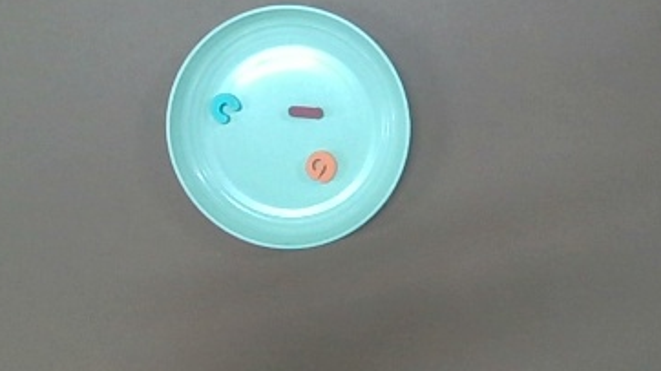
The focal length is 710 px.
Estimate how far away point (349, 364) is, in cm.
62.2
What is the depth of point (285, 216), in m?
0.596
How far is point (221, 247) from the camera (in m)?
0.610
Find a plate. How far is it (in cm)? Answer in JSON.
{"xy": [287, 125], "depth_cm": 58.9}
